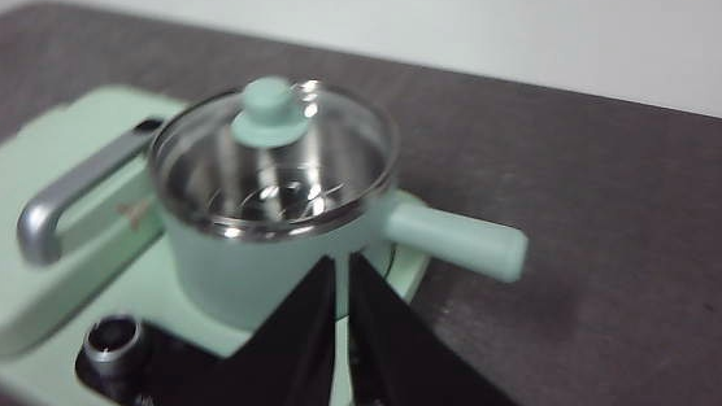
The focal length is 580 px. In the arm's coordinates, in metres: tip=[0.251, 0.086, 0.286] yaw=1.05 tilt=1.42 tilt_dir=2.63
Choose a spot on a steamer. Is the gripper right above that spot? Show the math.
Steamer: at (255, 273)
Going straight down, the gripper lands: below the image
Error right in the image ~ -0.056 m
Error up in the image ~ 0.158 m
Image right, in the arm's axes = (cos(yaw), sin(yaw)) = (cos(1.05), sin(1.05)) = (0.498, 0.867)
Image up, in the arm's axes = (-sin(yaw), cos(yaw)) = (-0.867, 0.498)
Move = error right * image right + error up * image up = -0.056 * (0.498, 0.867) + 0.158 * (-0.867, 0.498) = (-0.165, 0.030) m
New position = tip + move = (0.251, 0.086) + (-0.165, 0.030) = (0.086, 0.116) m
Length of the move = sqrt((-0.165)**2 + 0.030**2) = 0.168 m
Lined up (within 0.02 m)? 0.168 >= 0.02, so no
